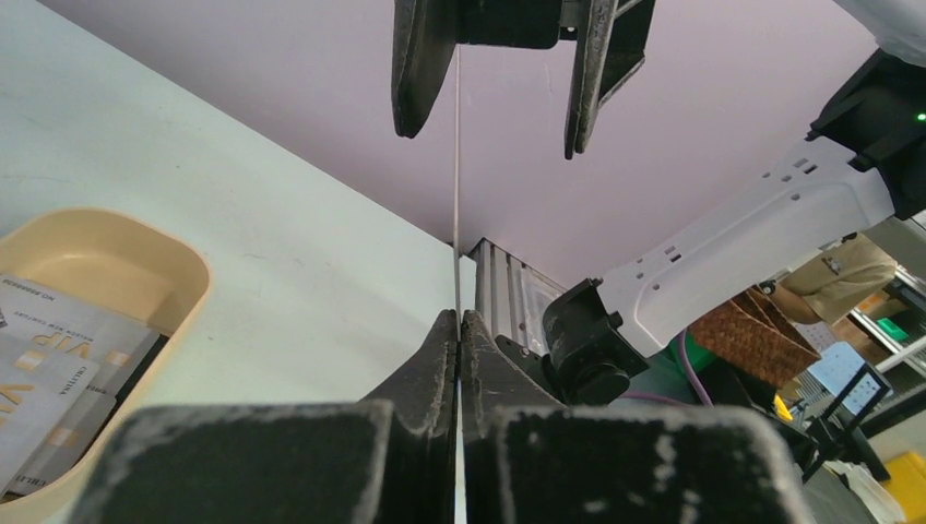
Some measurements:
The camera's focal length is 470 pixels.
Suppose the robot wants the beige tray seen at column 91, row 253 to leave its view as fast as possible. Should it rotate the camera right or left? Answer: right
Reading the photo left to right like a line of English text, do you come to the pocketed card seen at column 69, row 326 after or before the photo's centre? Answer: before
If I nudge the pocketed card seen at column 69, row 326 horizontally to decrease its separation from the gripper, does it move right or left? Answer: right
Which vertical edge of the frame is the closest one to the beige tray seen at column 91, row 253, right or left? Answer: left
